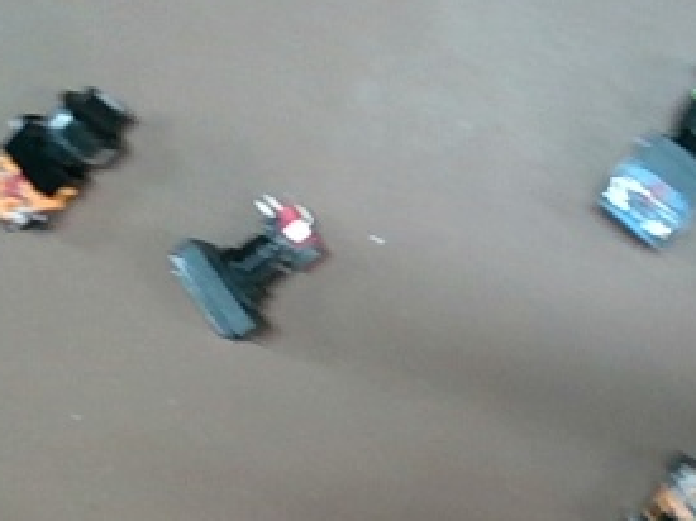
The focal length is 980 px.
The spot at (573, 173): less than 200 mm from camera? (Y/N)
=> N
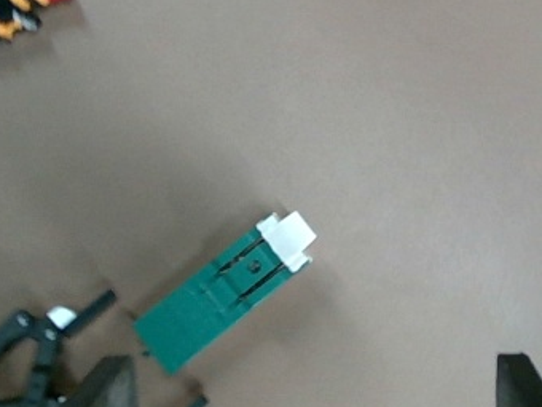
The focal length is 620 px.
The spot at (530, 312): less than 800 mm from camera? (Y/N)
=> Y
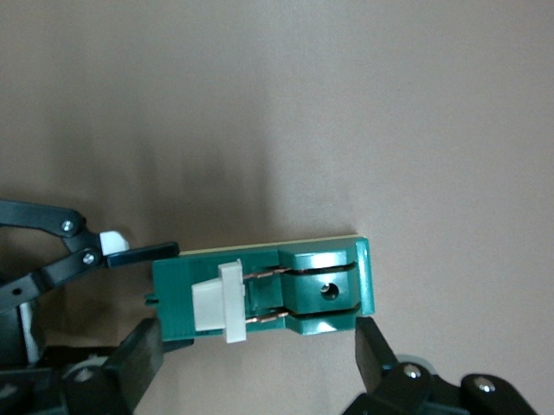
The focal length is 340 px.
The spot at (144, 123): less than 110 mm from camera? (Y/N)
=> N
